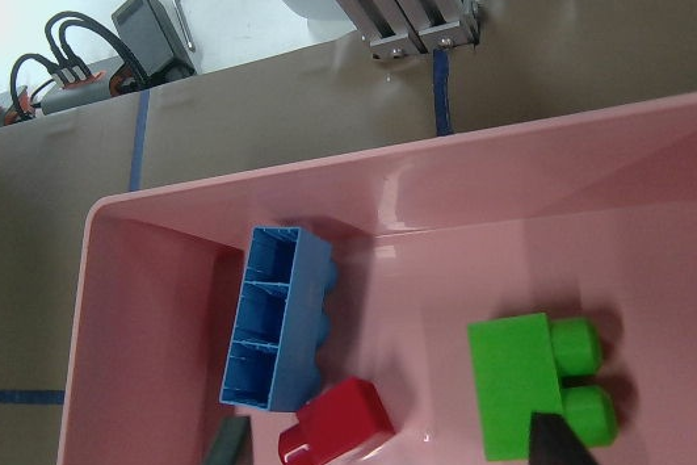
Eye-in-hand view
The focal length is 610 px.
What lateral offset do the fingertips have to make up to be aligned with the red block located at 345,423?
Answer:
left: 1.1 cm
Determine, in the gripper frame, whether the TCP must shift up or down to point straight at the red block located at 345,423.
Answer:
down
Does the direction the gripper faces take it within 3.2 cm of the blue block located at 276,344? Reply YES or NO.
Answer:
NO
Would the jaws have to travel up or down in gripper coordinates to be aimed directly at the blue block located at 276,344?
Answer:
down
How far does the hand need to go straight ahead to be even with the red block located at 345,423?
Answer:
15.7 cm
